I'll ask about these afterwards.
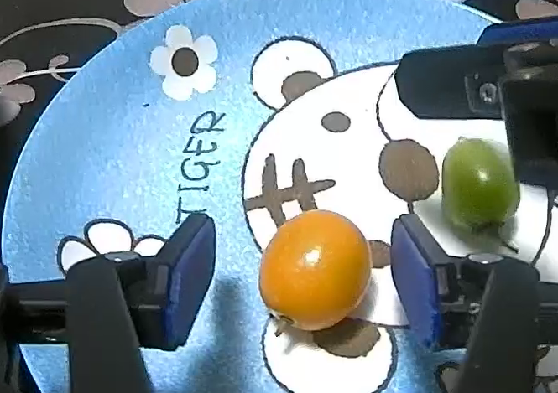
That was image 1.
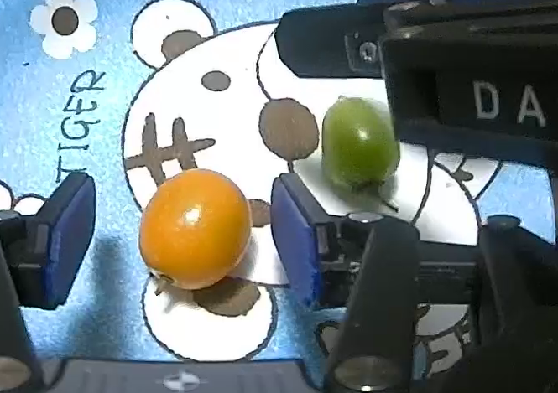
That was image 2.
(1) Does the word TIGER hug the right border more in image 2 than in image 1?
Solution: No
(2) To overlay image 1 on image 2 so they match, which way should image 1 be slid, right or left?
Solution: Left
